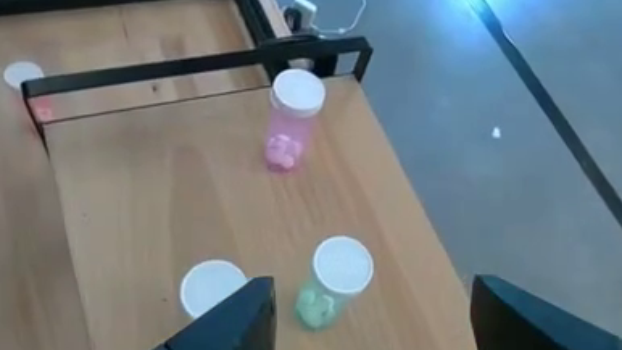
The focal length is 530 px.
open gripper how much for the small pink bottle located at column 298, row 87?
(A) 11 mm (B) 22 mm
B
In this picture, how far from the camera is the small pink bottle located at column 298, row 87?
(A) 264 mm (B) 634 mm (C) 409 mm
A
